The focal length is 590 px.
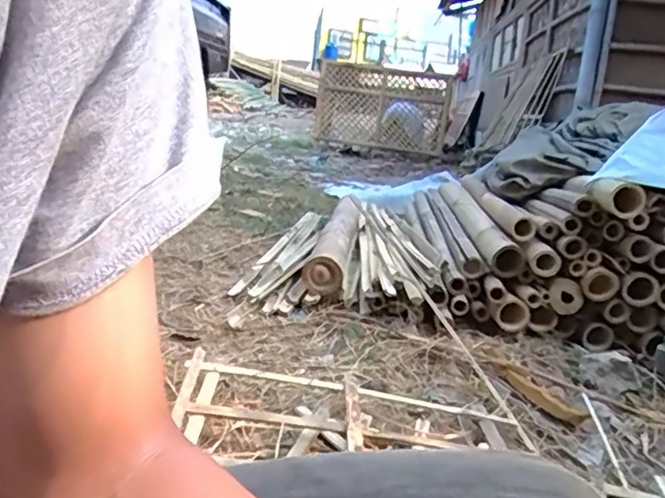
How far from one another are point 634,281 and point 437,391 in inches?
22.12

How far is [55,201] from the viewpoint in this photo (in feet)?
0.67

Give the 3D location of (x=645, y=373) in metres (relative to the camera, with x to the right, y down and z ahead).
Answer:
(0.605, 0.241, 1.136)

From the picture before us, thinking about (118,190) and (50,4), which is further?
(118,190)

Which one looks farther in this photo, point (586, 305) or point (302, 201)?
point (302, 201)

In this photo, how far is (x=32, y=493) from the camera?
0.23m

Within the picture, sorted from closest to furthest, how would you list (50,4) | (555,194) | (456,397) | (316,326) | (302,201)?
(50,4)
(456,397)
(316,326)
(555,194)
(302,201)

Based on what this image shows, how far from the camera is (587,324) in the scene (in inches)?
50.45

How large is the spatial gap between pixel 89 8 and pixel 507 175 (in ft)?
5.17

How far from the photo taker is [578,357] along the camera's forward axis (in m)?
1.14

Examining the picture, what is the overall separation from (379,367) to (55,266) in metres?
0.92

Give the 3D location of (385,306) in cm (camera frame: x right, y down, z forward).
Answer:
(11.3, 12.4, 126.3)

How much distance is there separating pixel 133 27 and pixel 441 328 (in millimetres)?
1101

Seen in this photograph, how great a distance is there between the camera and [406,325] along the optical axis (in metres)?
1.23

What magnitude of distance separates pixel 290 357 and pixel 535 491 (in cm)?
83.4

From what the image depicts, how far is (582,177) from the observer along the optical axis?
136.7cm

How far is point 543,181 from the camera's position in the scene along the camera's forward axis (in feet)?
4.89

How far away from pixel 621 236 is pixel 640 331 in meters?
0.23

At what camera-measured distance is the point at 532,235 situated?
4.195 ft

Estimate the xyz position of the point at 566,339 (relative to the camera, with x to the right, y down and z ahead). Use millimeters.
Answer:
(509, 196, 1282)

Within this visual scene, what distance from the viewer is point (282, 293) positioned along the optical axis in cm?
128.6

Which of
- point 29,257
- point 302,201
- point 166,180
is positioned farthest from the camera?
point 302,201

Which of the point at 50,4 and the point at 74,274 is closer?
the point at 50,4
